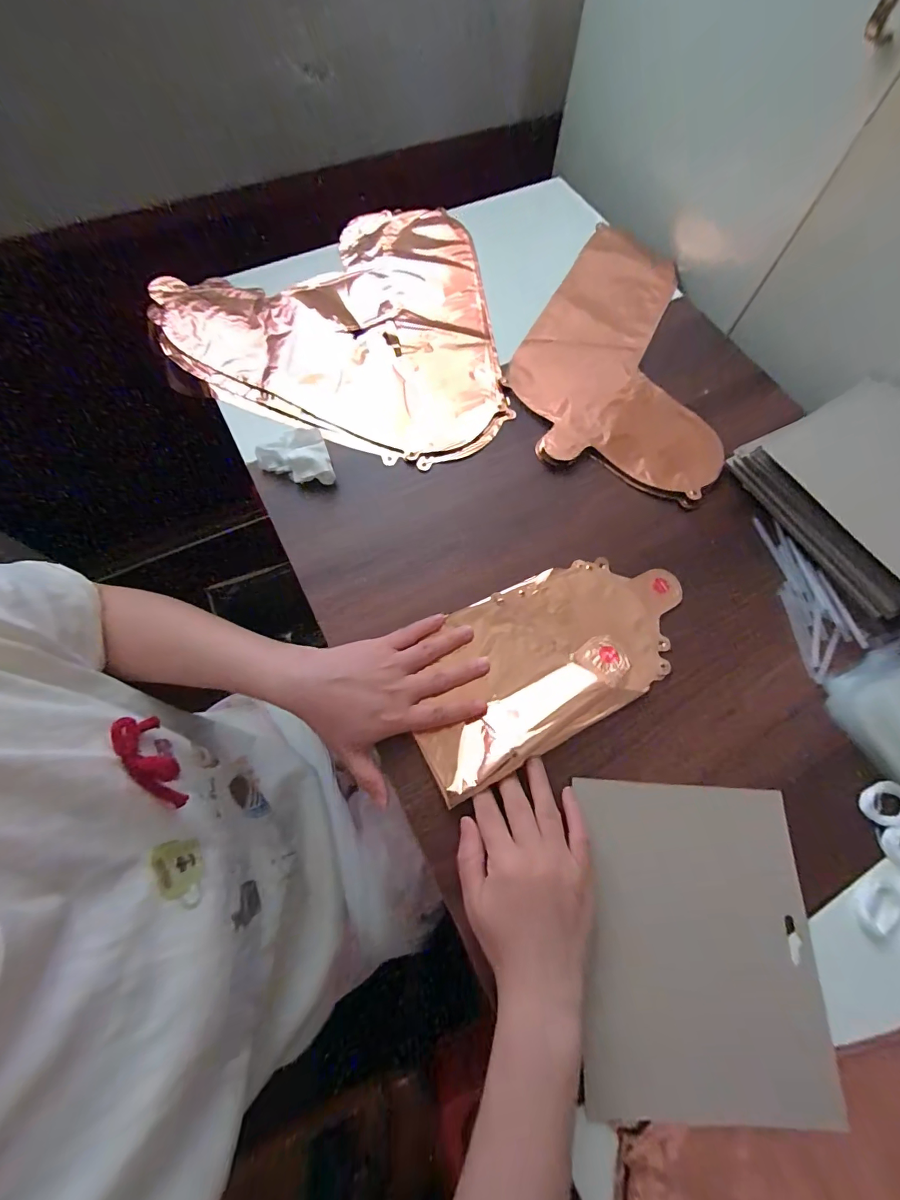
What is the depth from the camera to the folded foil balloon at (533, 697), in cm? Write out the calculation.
Edges: (415, 738), (678, 582)
True span across the line of sight: about 26.2 cm
Span in pixels = sqrt((678 - 415)^2 + (738 - 582)^2) = 306 px
Focal length: about 430 px
Depth = focal length * true span / span in pixels = 430 * 26.2 / 306 = 36.8 cm
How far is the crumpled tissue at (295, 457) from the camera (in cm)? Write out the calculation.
Edges: (256, 458), (330, 458)
True span across the line of sight: about 7.4 cm
Span in pixels = 330 - 256 = 74 px
Depth = focal length * true span / span in pixels = 430 * 7.4 / 74 = 43.0 cm
